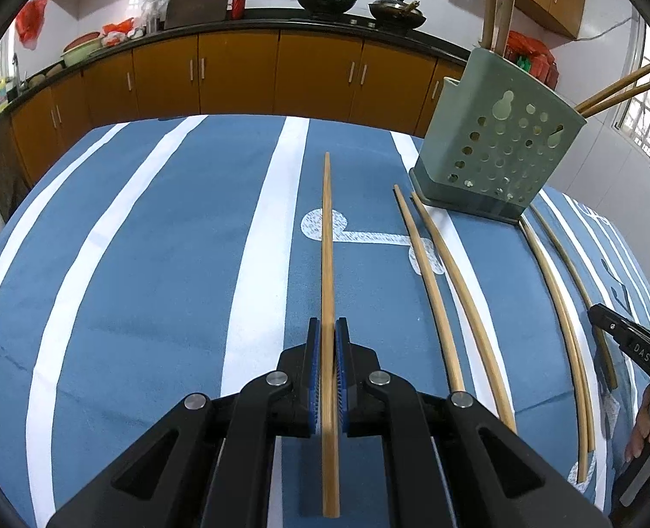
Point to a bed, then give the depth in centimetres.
Not in view
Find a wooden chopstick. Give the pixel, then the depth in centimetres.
<327, 239>, 16.4 cm
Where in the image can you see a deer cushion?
Can't see any deer cushion
